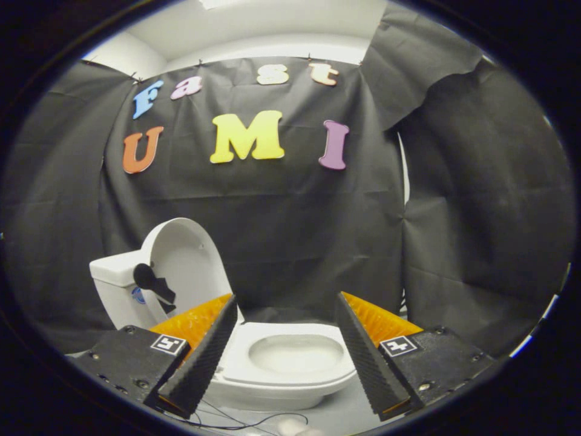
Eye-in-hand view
Query: From the camera, how far is the spot at pixel x=349, y=103, in m? Format: JSON
Result: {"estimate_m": 0.997}
Query: How much is the distance from the spot at pixel x=246, y=142 to the black cloth wall seen at x=322, y=242, in m? Format: JSON
Result: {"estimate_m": 0.785}
Query: What's the camera's distance to the black cloth wall seen at x=322, y=242, in m? Format: JSON
Result: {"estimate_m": 1.108}
Query: Please tell me the depth of the spot at pixel x=224, y=138 as seen from the camera. In m, please. Format: JSON
Result: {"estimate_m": 0.998}
Query: How long would a straight line from the spot at pixel x=388, y=219 to the spot at pixel x=389, y=189 be, in m? Format: JSON
Result: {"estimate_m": 0.199}
Query: Distance between the spot at pixel x=349, y=103 and the spot at pixel x=242, y=255 please
In m, please. Format: JSON
Result: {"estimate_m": 1.265}
Query: What depth would a depth sensor at the camera report for the spot at pixel x=389, y=189, in m? Format: JSON
Result: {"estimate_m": 0.975}
Query: In this picture, how far from the camera is the spot at pixel x=388, y=219, in m? Format: JSON
Result: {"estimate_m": 1.021}
